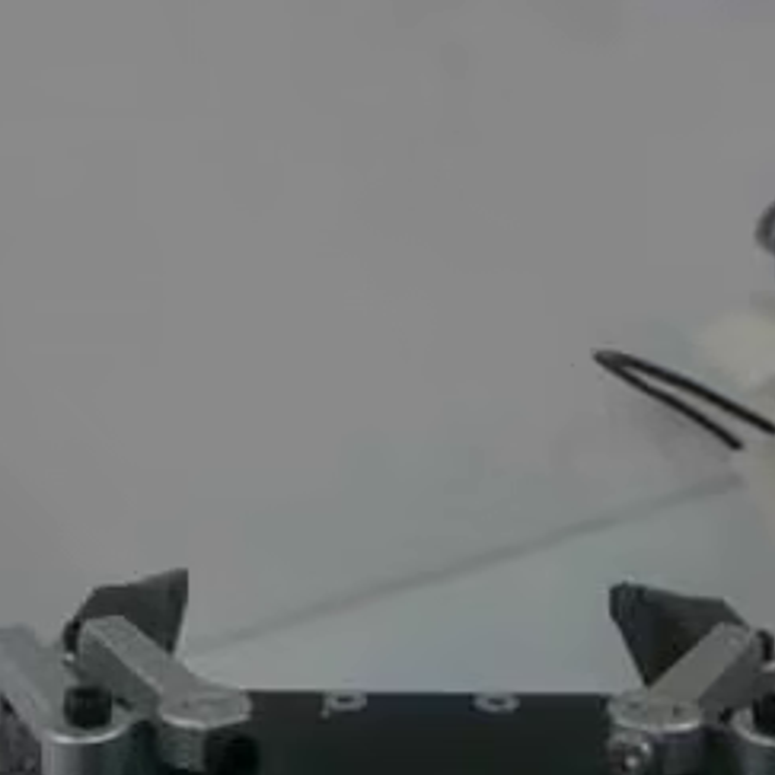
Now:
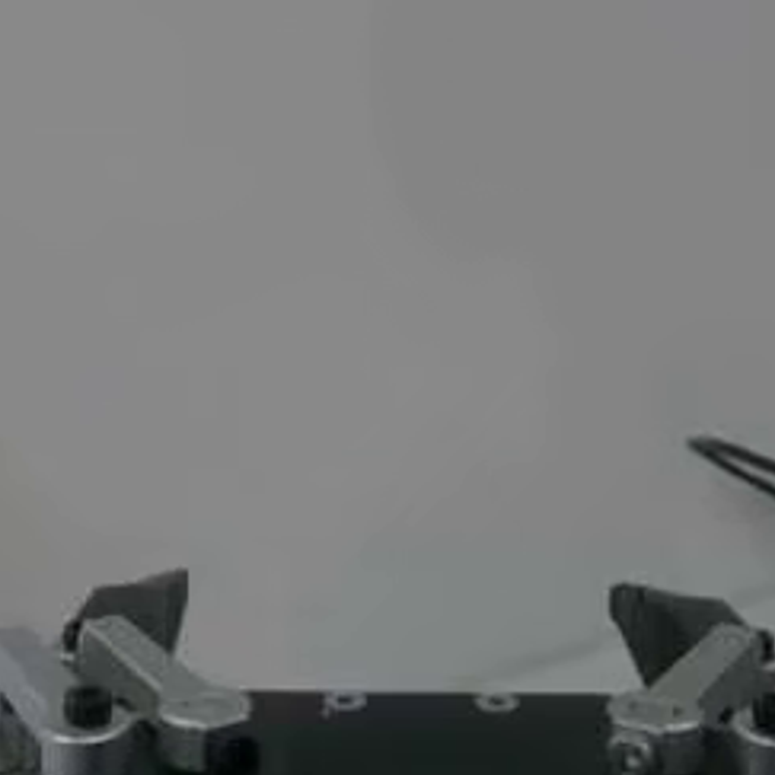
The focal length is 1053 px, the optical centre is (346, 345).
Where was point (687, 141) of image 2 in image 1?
[596, 67]
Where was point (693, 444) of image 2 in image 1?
[597, 358]
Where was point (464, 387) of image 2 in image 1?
[378, 303]
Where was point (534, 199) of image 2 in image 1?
[448, 120]
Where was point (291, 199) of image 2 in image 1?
[211, 115]
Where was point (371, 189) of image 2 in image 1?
[290, 107]
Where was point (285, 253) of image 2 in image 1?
[204, 169]
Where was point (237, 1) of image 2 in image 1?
out of view
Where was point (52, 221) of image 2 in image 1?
out of view
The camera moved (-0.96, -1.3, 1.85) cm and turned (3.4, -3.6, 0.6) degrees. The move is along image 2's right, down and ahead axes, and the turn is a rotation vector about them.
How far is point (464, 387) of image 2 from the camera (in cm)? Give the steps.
In image 1: (378, 303)
Lens distortion: small
With the camera's turn undone = (378, 303) rotated by (-3.4, 3.6, -0.6) degrees = (444, 365)
Disparity in y = 365 - 387 = -22 px
Pixels from centre = 365 - 345 = 20 px
Depth = (focal length * move down - pixels from centre * move ahead) / disparity = (1053 * (-1.3) - 20 * 1.85) / (-22) = (-1368.9 - 37) / (-22) = -1405.9 / (-22) = 63.9 cm
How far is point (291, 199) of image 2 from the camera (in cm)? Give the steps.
In image 1: (211, 115)
Lens distortion: small
With the camera's turn undone = (211, 115) rotated by (-3.4, 3.6, -0.6) degrees = (277, 182)
Disparity in y = 182 - 199 = -17 px
Pixels from centre = 182 - 345 = -163 px
Depth = (focal length * move down - pixels from centre * move ahead) / disparity = (1053 * (-1.3) - (-163) * 1.85) / (-17) = (-1368.9 - (-301.55)) / (-17) = -1067.35 / (-17) = 62.8 cm
